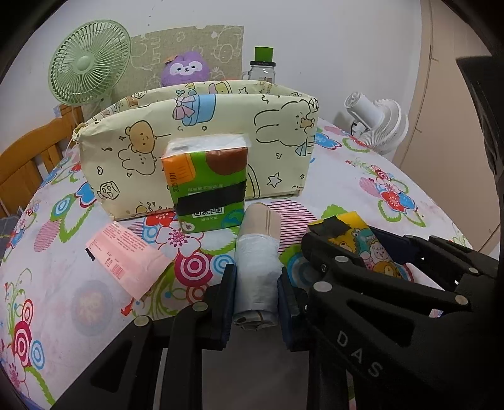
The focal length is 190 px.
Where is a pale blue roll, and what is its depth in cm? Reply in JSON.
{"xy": [257, 278], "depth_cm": 10.2}
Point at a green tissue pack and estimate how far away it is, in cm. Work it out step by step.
Position in the image: (206, 186)
Edges: (166, 186), (246, 180)
Apparent span = √((246 − 166)² + (186 − 180)²) = 80 px
Real span ≈ 5.2 cm
Depth = focal length × real span ÷ apparent span = 190 × 5.2 ÷ 80 = 12.3 cm
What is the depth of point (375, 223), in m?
0.172
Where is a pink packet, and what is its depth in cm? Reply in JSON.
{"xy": [126, 259], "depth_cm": 11.6}
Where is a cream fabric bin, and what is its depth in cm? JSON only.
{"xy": [226, 114], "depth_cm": 11.4}
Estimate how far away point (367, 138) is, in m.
0.633
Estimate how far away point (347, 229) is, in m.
0.129
